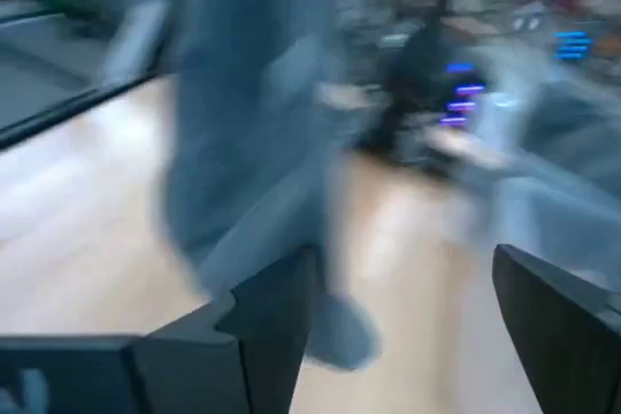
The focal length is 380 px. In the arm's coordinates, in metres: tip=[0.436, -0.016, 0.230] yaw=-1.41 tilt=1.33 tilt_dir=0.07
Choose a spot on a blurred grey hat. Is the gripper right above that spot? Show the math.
Blurred grey hat: pixel (253, 151)
Going straight down, the gripper lands: below the image
Offset right in the image ≈ -0.051 m
Offset up in the image ≈ 0.028 m
Image right, in the arm's axes = (cos(yaw), sin(yaw)) = (cos(-1.41), sin(-1.41)) = (0.160, -0.987)
Image up, in the arm's axes = (-sin(yaw), cos(yaw)) = (0.987, 0.160)
Move = offset right × image right + offset up × image up = -0.051 × (0.160, -0.987) + 0.028 × (0.987, 0.160) = (0.019, 0.055) m
Goal = tip + move = (0.436, -0.016) + (0.019, 0.055) = (0.455, 0.039) m
Length of the move = √(0.019² + 0.055²) = 0.058 m
Lined up (within 0.02 m)? 0.058 ≥ 0.02, so no
